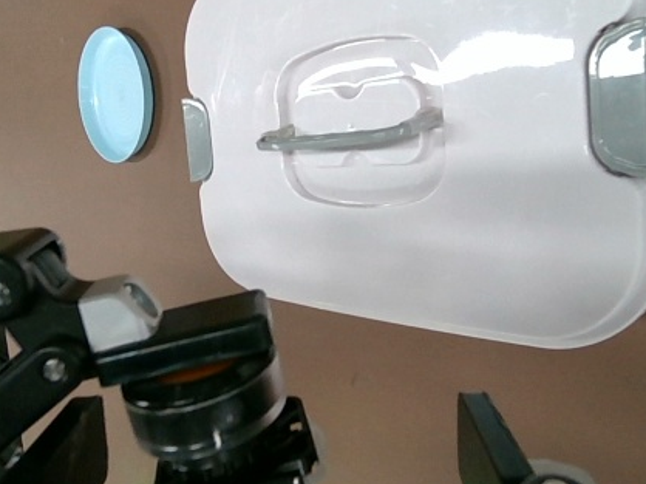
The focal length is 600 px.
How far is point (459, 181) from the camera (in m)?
0.310
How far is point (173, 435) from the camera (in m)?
0.117
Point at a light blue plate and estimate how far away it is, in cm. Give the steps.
Location: (116, 87)
Endpoints: (115, 30), (115, 161)
Size in pixels = 161 - 30 = 131 px
Physical size ≈ 18.1 cm
Distance from the camera = focal length * physical size / size in pixels = 600 * 18.1 / 131 = 82.9 cm
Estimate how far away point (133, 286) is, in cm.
12.9
